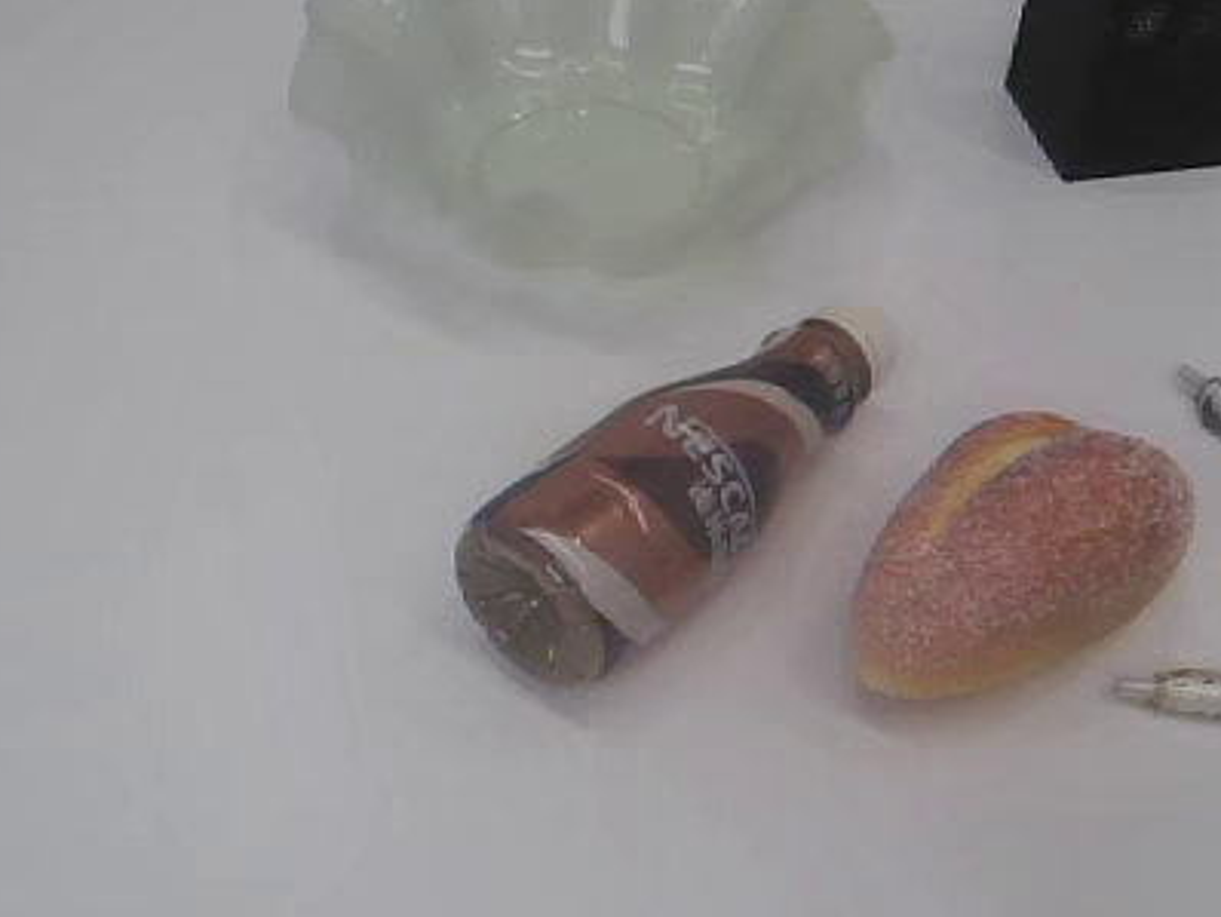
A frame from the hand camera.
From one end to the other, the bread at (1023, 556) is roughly 101 mm.
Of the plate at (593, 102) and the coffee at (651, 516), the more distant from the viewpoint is the plate.
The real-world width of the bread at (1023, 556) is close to 65 mm.
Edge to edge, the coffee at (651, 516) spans 56 mm.
